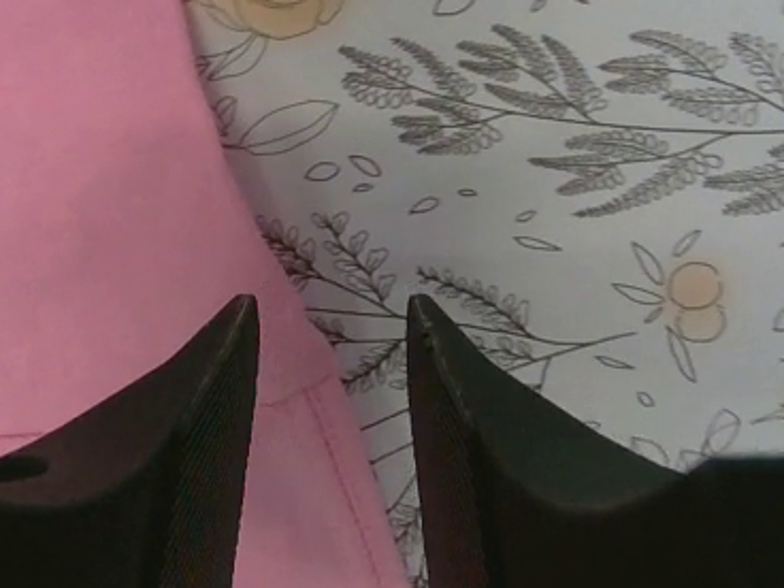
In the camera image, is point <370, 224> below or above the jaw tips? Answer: above
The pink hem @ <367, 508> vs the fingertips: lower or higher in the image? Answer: lower
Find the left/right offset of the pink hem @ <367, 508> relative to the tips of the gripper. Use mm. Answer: right by 8 mm
